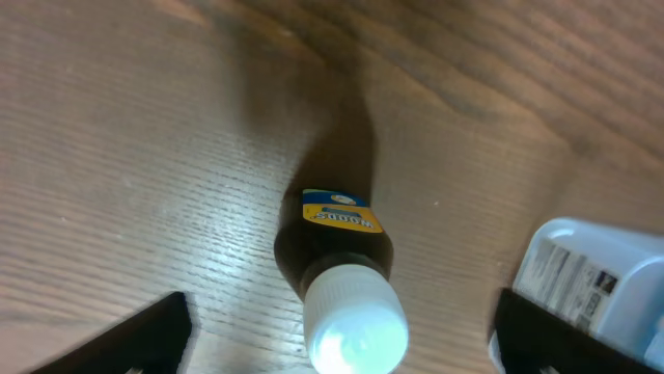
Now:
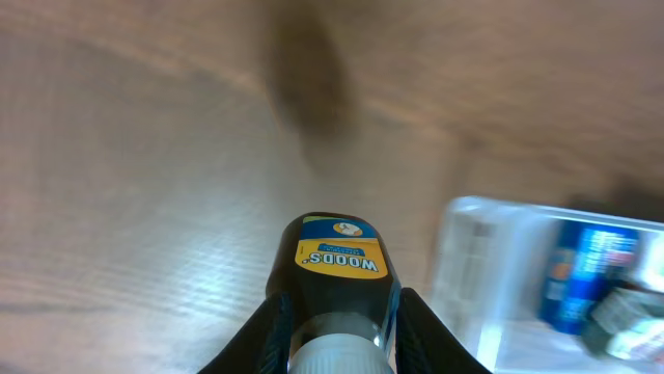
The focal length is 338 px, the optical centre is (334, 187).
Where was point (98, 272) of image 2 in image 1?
[83, 280]
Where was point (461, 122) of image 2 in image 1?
[572, 120]
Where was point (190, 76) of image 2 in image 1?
[210, 28]
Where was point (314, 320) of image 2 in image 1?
on the gripper
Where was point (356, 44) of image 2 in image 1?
out of view
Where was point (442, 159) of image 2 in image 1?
[538, 169]
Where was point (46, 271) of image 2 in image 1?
[17, 274]
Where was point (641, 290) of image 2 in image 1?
out of view
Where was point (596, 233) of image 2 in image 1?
out of view
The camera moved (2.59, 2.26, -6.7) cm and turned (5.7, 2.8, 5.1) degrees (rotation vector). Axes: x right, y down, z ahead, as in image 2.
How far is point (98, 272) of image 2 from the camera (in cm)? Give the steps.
In image 1: (83, 280)
Lens distortion: small
Without the rotation = (83, 280) rotated by (-5.7, -2.8, -5.1) degrees = (58, 347)
Disparity in y = 347 − 272 = 75 px
Pixels from centre = 347 − 187 = 160 px
Depth = (focal length × move down − pixels from centre × move ahead) ÷ disparity = (338 × 2.26 − 160 × (-6.7)) ÷ 75 = (763.88 − (-1072)) ÷ 75 = 1835.88 ÷ 75 = 24.5 cm
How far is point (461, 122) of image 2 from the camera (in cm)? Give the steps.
In image 1: (572, 120)
Lens distortion: small
Without the rotation = (572, 120) rotated by (-5.7, -2.8, -5.1) degrees = (539, 137)
Disparity in x = 539 − 461 = 78 px
Pixels from centre = 539 − 334 = 205 px
Depth = (focal length × move right − pixels from centre × move ahead) ÷ disparity = (338 × 2.59 − 205 × (-6.7)) ÷ 78 = (875.42 − (-1373.5)) ÷ 78 = 2248.92 ÷ 78 = 28.8 cm
